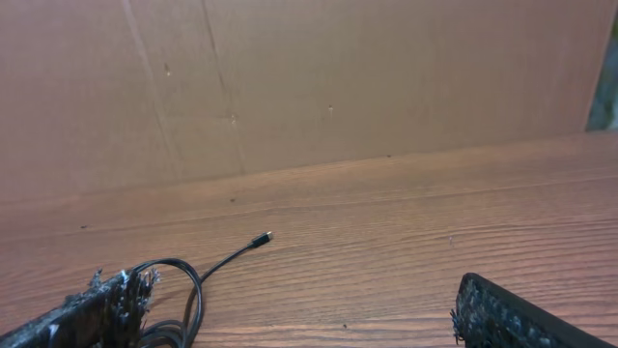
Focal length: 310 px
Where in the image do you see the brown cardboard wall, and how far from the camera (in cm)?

[337, 78], 56 cm

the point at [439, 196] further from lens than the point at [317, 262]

yes

